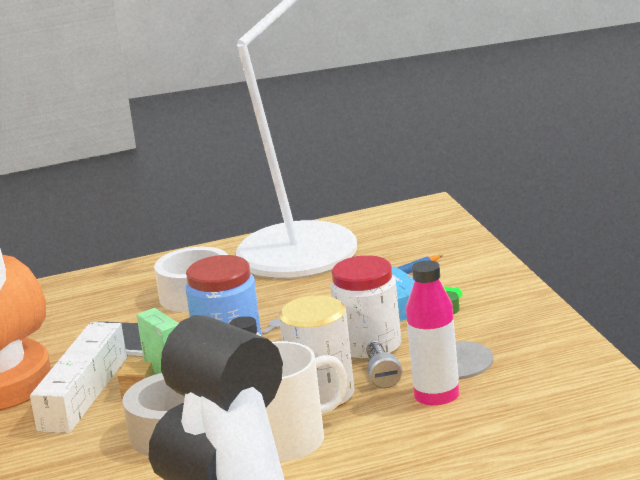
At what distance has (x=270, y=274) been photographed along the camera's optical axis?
2264 mm

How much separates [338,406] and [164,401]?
194 millimetres

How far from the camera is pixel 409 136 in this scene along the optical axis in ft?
15.757

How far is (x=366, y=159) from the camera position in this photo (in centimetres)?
467.4

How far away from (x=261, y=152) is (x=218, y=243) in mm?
2421

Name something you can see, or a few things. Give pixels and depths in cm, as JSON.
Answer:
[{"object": "box", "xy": [78, 378], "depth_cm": 196.6}, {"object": "jar", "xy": [368, 302], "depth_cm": 199.8}]

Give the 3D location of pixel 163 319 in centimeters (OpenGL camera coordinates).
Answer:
(-17.9, -9.1, -200.2)

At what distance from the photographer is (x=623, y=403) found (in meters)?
1.880

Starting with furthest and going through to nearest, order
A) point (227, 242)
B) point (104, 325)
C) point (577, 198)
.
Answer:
point (577, 198) → point (227, 242) → point (104, 325)

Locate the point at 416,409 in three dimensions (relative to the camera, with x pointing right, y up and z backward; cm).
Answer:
(10.6, -18.6, -191.5)

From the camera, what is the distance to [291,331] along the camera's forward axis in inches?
74.82

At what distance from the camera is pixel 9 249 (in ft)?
14.282

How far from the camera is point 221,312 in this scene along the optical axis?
2.006m

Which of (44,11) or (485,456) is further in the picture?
(44,11)

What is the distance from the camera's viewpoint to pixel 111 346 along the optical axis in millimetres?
2057

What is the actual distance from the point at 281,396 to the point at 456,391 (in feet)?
0.727

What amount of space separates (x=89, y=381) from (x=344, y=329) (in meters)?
0.308

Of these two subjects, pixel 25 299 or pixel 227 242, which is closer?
pixel 25 299
